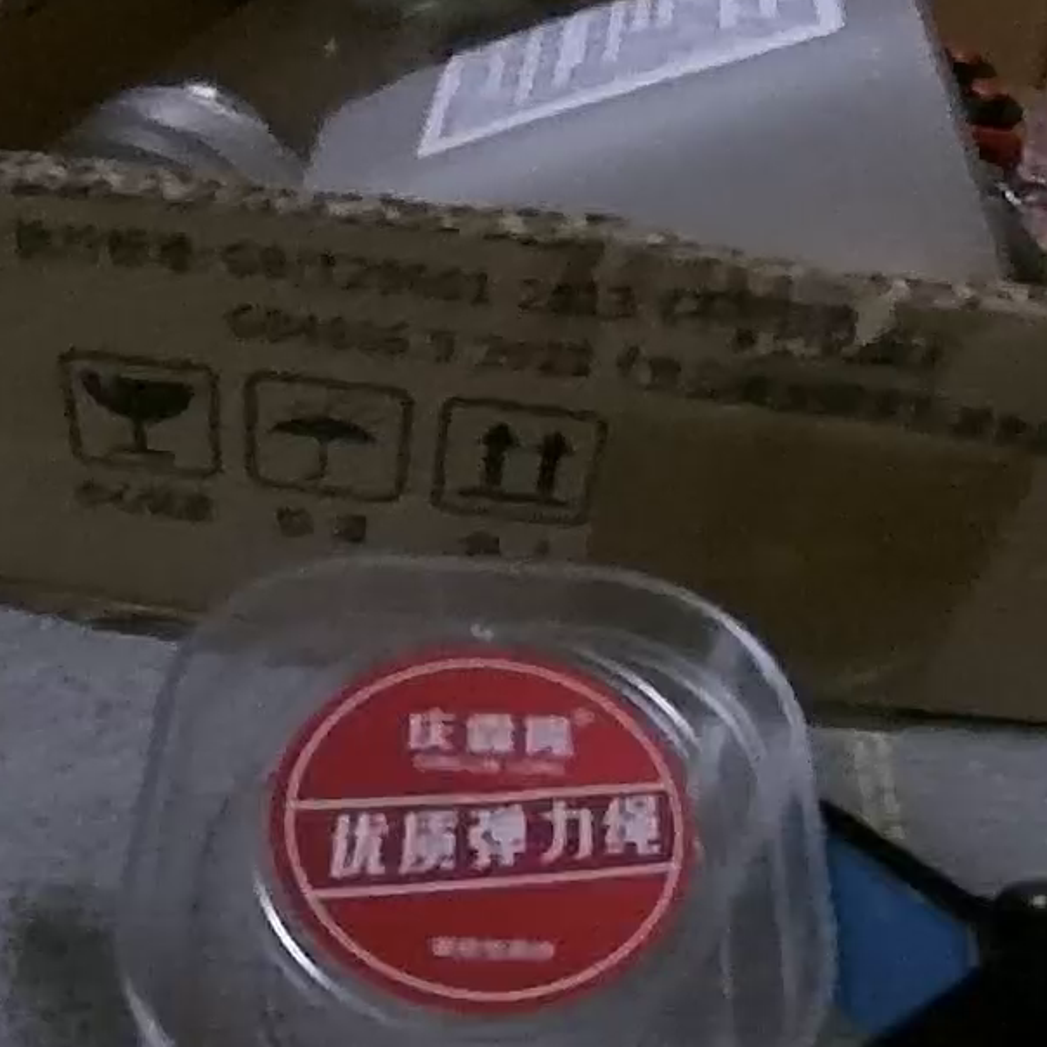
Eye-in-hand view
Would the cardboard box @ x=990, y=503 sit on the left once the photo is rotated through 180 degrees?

yes

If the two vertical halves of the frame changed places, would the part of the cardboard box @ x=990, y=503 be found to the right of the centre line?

no

